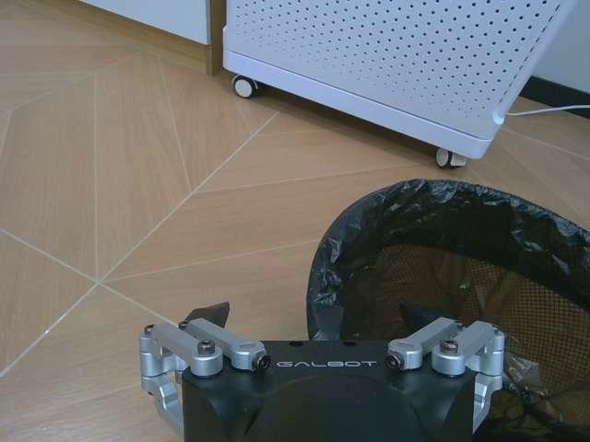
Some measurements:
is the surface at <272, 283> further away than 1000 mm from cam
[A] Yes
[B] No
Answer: [B]
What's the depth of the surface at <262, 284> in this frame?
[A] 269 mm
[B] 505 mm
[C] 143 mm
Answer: [B]
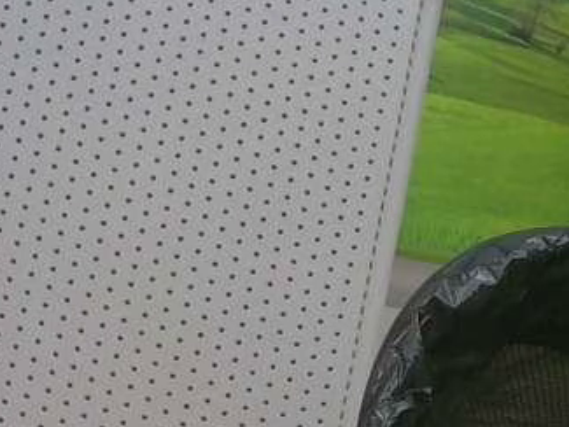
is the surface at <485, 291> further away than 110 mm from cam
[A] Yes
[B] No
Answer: [A]
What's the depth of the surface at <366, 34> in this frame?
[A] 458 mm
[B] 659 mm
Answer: [B]
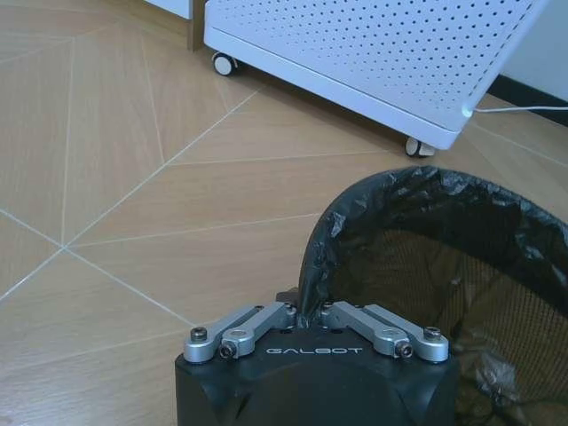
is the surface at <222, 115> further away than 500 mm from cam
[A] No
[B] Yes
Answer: [B]
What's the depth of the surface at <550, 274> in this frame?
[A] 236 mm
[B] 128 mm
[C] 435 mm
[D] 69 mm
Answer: [A]
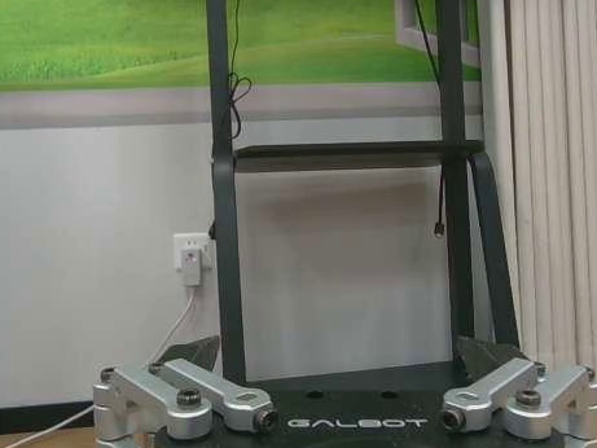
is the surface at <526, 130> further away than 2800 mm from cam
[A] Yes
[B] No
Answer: [B]
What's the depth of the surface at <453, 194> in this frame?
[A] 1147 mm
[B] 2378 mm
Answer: [A]
